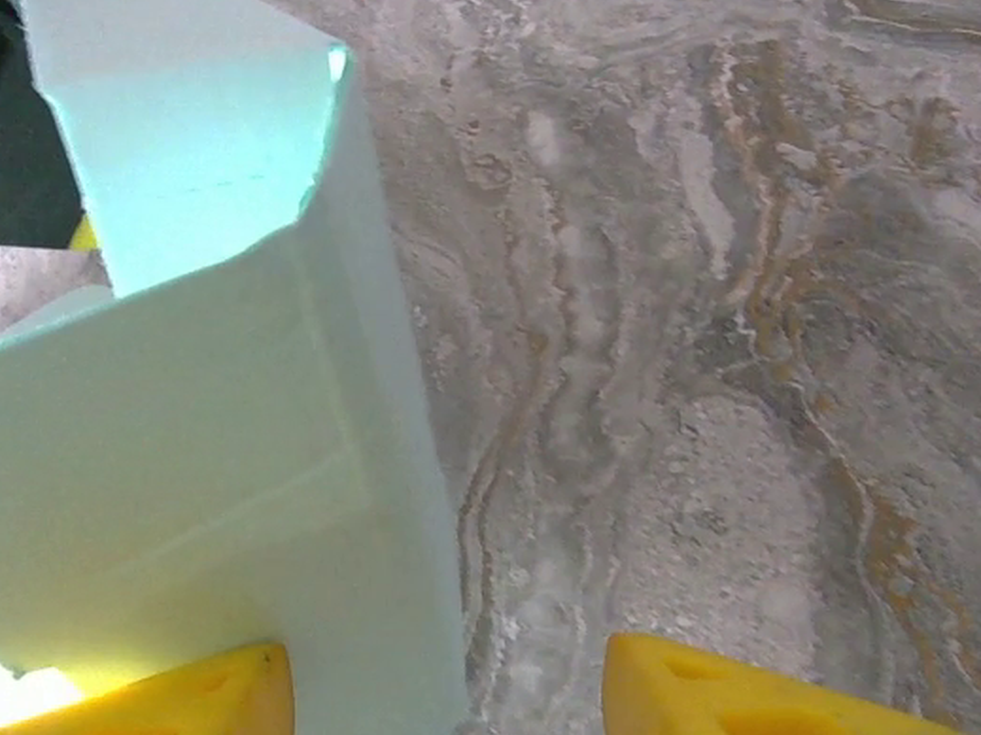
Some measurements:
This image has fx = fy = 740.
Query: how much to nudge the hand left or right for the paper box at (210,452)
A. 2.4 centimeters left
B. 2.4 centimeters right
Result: A. 2.4 centimeters left
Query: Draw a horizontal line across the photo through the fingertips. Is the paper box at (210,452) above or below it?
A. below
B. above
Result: B. above
